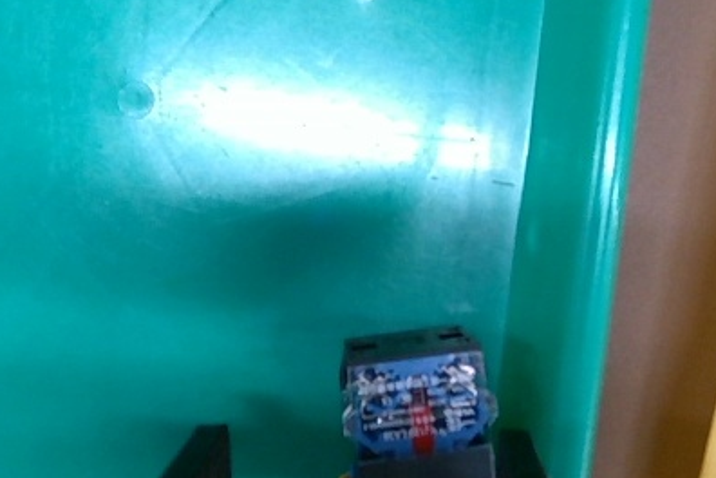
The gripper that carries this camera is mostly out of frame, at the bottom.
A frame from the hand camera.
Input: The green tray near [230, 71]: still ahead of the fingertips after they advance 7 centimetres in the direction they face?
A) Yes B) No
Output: B
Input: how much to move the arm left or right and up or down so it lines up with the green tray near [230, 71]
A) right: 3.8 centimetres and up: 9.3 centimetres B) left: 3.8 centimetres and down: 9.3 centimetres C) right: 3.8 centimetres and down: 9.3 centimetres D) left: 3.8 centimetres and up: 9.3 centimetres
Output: D
